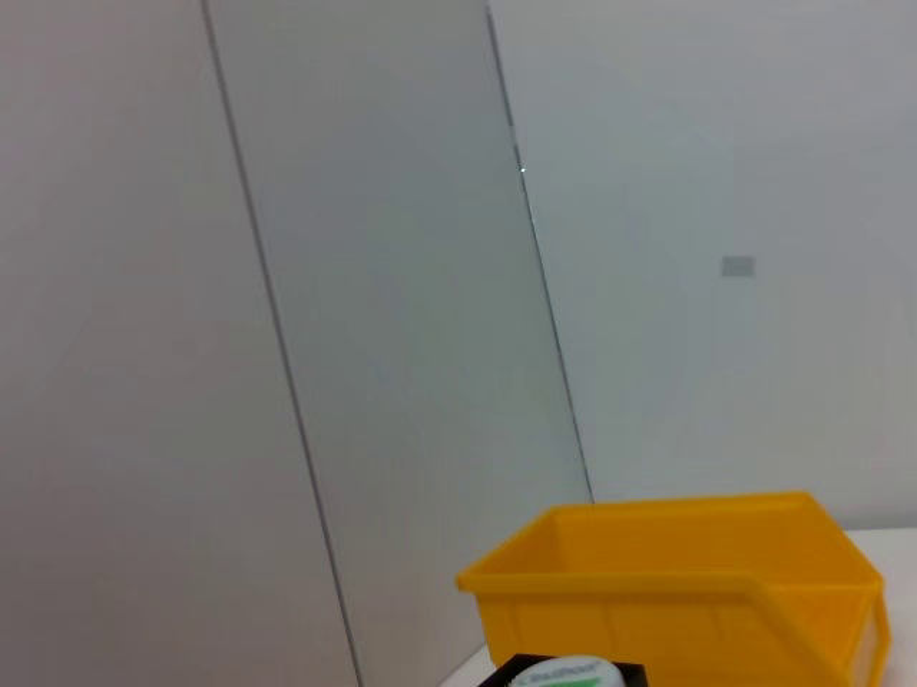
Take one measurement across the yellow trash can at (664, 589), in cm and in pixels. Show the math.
Actual size ≈ 25.3 cm
Edges: (459, 589), (883, 589)
Apparent size = 883 - 459 = 424 px
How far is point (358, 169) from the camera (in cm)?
70.2
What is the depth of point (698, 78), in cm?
82.4
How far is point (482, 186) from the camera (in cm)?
85.3
